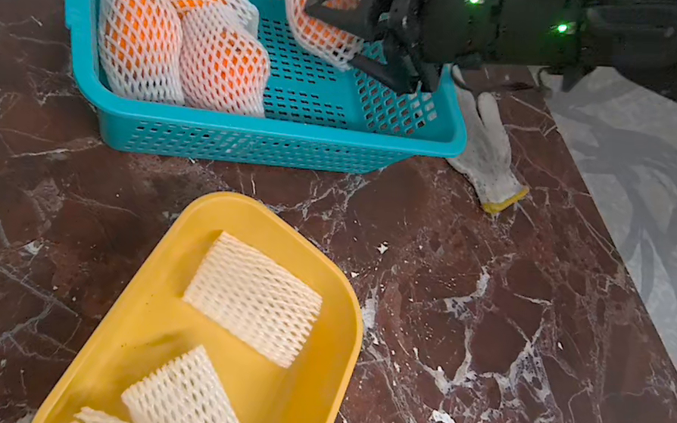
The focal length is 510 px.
Of the spot at pixel (560, 104) and the spot at pixel (347, 16), the camera is farther from the spot at pixel (560, 104).
The estimated depth of the spot at pixel (589, 304) from the camera is 692 millimeters.
The distance from the spot at pixel (536, 211) to the spot at pixel (589, 304) is 121 millimeters.
The distance of the spot at pixel (283, 329) from the spot at pixel (560, 104) is about 697 millimeters.
